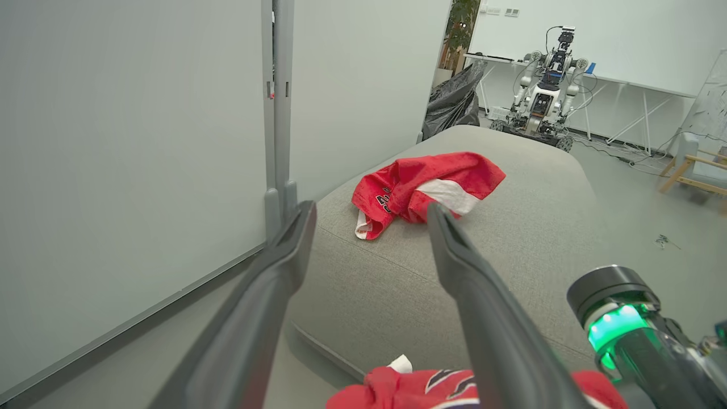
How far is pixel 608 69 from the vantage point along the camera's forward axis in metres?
2.686

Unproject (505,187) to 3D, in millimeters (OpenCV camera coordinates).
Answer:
(298, -16, 584)

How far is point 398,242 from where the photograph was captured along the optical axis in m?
0.412

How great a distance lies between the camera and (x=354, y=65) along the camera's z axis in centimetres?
81.6

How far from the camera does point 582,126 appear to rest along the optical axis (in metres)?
3.081

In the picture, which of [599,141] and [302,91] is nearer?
[302,91]

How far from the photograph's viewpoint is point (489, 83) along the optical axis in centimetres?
347.5

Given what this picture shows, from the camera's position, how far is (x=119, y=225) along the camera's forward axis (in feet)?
1.445

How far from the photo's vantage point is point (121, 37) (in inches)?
14.20

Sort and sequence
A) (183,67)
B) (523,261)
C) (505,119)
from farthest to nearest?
(505,119)
(183,67)
(523,261)

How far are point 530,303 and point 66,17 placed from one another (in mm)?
665

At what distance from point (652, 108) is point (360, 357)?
12.511 feet

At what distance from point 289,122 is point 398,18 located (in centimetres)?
56.1

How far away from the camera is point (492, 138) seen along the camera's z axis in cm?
101.0

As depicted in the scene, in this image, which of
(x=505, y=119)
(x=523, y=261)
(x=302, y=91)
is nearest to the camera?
(x=523, y=261)

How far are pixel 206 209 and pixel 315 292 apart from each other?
0.308 m

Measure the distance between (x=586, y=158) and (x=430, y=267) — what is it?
10.078 feet

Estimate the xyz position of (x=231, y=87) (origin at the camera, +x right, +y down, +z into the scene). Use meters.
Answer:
(-0.255, -0.208, 0.528)

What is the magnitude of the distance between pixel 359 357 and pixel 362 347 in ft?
0.085

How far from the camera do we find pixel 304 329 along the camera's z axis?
1.650 ft

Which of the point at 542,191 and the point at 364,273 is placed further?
the point at 542,191

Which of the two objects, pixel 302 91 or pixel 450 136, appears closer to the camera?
pixel 302 91

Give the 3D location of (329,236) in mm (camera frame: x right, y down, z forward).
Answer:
(-55, 65, 439)
